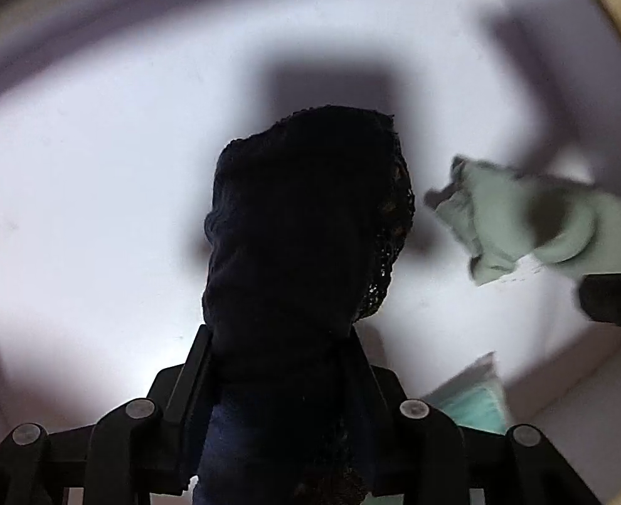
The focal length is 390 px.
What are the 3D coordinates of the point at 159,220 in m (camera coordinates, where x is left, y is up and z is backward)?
(0.075, 0.015, -0.179)

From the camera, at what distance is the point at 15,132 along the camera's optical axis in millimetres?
171

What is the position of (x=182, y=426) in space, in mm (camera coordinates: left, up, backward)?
(27, -38, -74)

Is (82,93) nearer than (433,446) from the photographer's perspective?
No

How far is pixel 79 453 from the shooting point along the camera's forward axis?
2.40 inches

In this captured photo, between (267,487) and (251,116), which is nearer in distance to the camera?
(267,487)

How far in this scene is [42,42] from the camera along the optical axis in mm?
170

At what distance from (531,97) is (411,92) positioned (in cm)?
8.4

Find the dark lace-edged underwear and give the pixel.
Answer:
[303,235]

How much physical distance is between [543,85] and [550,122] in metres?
0.03

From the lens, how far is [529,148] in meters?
0.19

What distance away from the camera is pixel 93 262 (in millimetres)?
176

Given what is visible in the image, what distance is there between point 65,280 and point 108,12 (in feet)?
0.53

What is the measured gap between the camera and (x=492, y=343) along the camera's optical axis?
0.632ft

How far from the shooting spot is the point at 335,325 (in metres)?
0.10

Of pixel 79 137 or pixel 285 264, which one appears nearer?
pixel 285 264

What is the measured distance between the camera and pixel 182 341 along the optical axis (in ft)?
0.59

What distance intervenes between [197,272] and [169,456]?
122 mm
